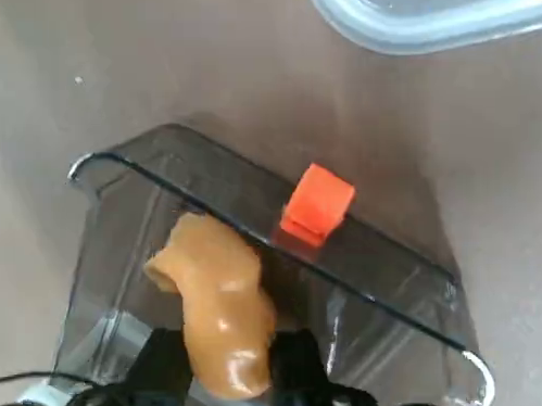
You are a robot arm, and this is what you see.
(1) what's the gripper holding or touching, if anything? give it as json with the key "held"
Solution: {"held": "a shiny tan-orange lumpy object"}
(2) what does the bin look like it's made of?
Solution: clear, tinted plastic
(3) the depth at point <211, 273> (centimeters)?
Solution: 12.7
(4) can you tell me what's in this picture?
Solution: a robot's gripper is over a see-through dark-tinted bin with a shiny tan-orange lumpy object, with a bright orange piece at the bin's rim and part of another clear container at the top.
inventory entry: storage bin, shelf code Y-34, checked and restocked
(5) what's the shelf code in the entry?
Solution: Y-34
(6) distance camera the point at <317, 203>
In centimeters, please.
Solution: 11.4
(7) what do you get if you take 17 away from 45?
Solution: 45 minus 17 is 28.
